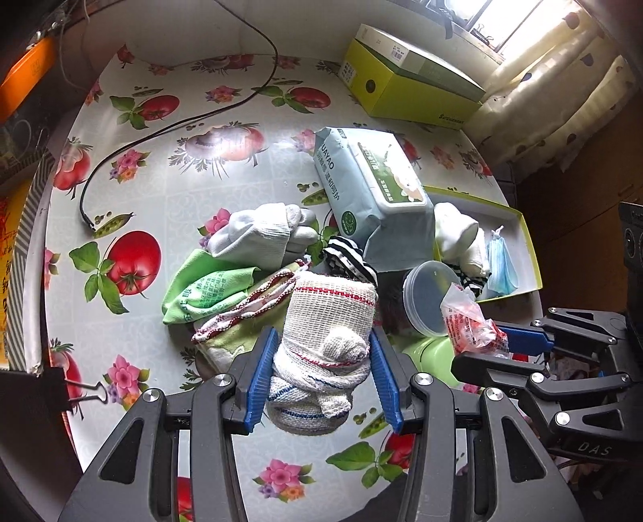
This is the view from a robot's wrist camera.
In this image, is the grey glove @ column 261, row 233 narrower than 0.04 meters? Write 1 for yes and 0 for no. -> 0
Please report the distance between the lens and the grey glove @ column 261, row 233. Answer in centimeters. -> 19.0 centimeters
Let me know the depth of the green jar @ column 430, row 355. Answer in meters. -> 0.190 meters
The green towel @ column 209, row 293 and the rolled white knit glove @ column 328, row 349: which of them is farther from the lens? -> The green towel
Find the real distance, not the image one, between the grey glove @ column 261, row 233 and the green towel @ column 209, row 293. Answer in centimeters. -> 6.5 centimeters
